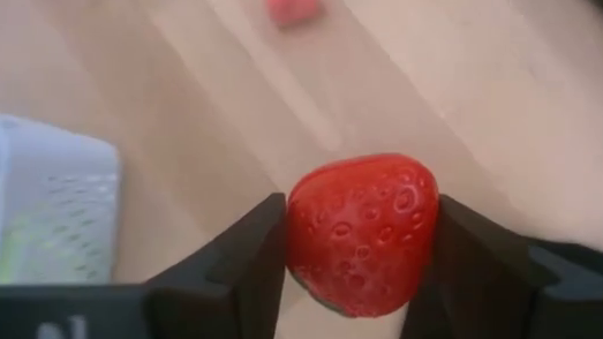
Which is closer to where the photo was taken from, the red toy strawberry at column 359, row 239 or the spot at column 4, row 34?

The red toy strawberry at column 359, row 239

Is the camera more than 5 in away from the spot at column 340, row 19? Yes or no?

Yes

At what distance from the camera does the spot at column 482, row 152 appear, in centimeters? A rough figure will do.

19 cm

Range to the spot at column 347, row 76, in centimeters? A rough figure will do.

21 cm

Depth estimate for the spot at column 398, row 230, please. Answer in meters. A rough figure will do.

0.09 m

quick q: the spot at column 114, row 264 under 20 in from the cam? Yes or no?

Yes

